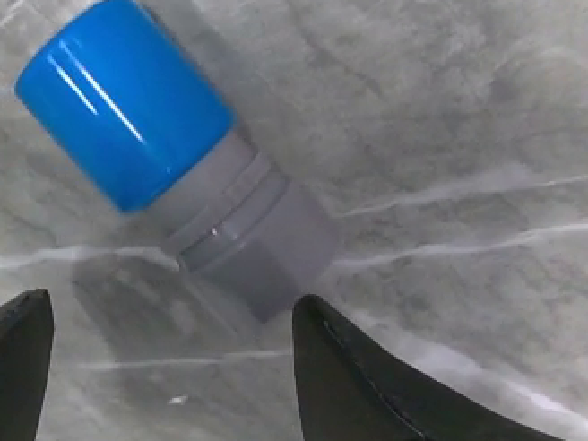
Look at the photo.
(1) Check whether the blue cap sits less than 0.07 metres away from the jaw tips. Answer yes or no.
Solution: Yes
